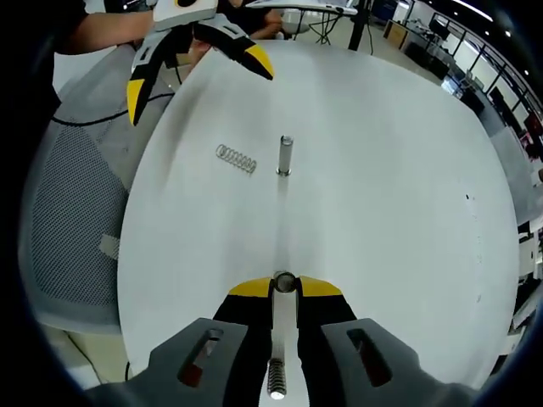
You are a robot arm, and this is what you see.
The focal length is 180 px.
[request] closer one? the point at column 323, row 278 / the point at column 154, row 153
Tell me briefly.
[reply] The point at column 323, row 278 is the nearer one.
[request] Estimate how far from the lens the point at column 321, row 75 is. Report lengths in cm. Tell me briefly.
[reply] Approximately 29.0 cm.
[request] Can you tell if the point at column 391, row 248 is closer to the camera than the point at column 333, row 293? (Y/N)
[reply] N
